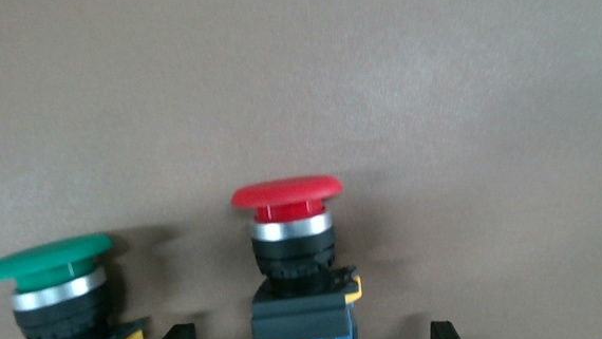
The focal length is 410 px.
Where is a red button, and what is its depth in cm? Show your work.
Location: (282, 201)
Opposite edges: (240, 207), (340, 191)
Size in pixels = sqrt((340 - 240)^2 + (207 - 191)^2) = 101 px
Real size: about 3.4 cm
Depth = focal length * real size / size in pixels = 410 * 3.4 / 101 = 13.8 cm
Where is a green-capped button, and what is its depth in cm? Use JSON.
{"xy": [48, 265], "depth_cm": 13.6}
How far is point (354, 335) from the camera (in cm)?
15.2
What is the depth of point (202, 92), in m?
0.161
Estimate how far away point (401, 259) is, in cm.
16.4
